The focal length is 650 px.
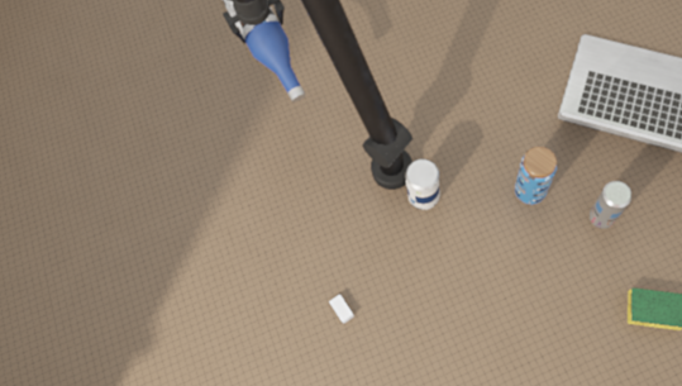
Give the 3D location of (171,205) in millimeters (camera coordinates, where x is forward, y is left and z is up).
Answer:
(1457, 364, -26)

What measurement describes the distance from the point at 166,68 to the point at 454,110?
693mm

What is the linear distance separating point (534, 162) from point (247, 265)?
0.620 m

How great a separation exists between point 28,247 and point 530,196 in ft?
3.500

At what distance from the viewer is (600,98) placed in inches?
54.70

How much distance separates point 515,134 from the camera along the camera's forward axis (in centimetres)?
140.1

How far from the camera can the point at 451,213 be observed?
1.357 m

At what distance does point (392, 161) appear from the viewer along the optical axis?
126.2 centimetres

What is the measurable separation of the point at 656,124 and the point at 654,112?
3.1 cm

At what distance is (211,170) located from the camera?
147.5cm

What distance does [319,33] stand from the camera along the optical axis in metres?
1.004

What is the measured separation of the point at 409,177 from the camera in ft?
4.162

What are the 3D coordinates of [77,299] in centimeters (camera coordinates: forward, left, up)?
(140.9, 53.7, -21.7)

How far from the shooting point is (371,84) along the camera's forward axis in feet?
3.648
